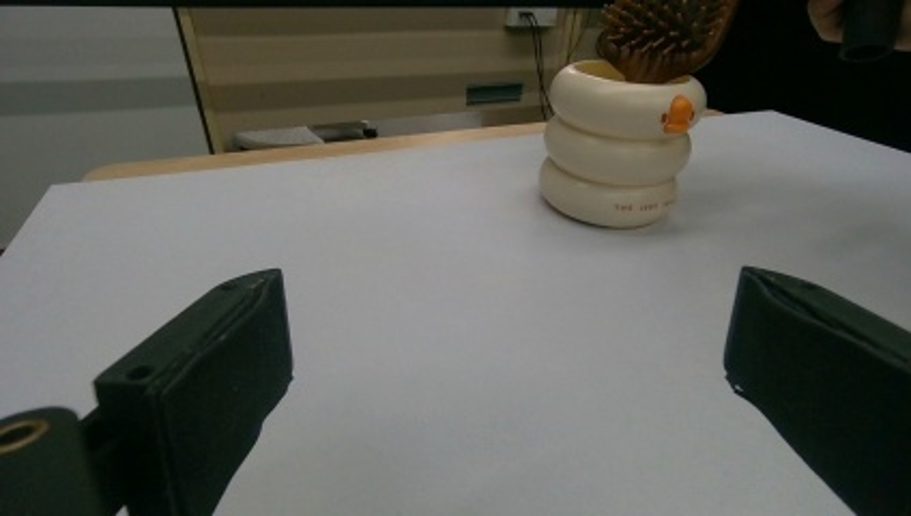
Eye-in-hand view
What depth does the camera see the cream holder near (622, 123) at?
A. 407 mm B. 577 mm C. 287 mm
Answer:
C
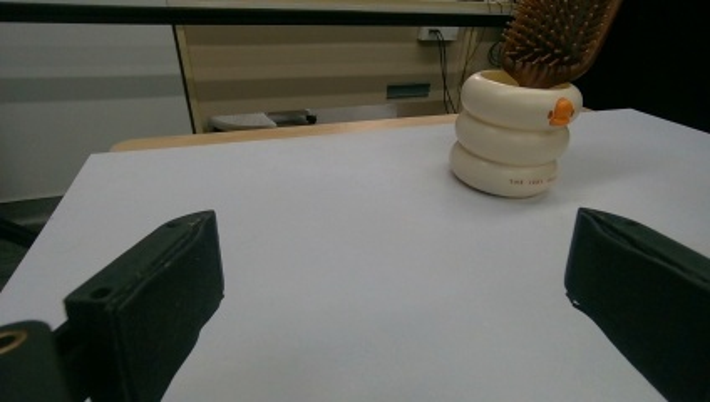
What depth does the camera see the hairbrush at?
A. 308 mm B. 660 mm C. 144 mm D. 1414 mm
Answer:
A
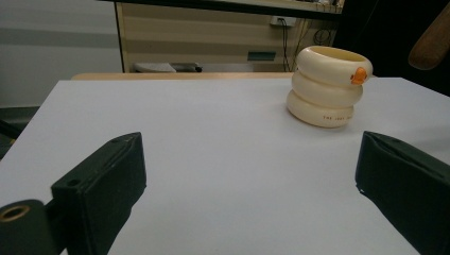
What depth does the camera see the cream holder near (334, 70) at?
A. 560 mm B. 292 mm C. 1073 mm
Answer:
B
